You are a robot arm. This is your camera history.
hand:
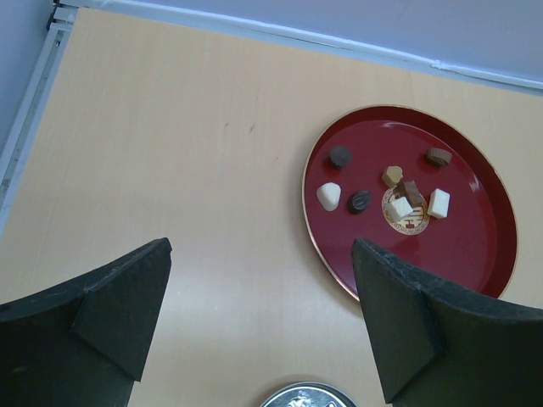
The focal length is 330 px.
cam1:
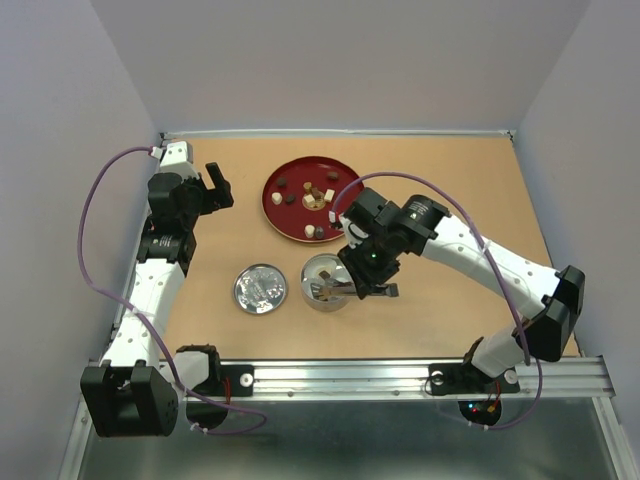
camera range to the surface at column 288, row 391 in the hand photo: 33.4 centimeters.
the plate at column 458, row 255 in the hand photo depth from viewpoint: 43.3 centimeters.
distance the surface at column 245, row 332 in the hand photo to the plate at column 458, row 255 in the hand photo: 29.3 centimeters.
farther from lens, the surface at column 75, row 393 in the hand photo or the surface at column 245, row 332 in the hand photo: The surface at column 245, row 332 in the hand photo.
